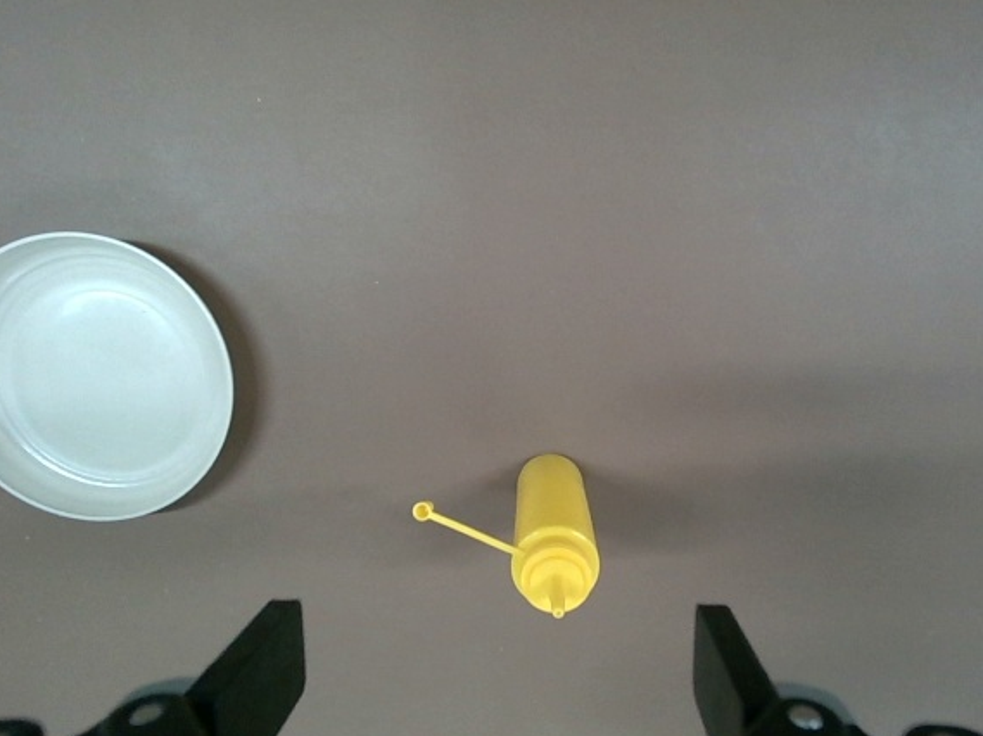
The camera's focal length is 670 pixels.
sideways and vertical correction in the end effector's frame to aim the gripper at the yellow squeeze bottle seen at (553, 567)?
0.015 m to the right, then 0.057 m down
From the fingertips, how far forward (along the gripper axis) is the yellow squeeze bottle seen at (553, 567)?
About 0.170 m
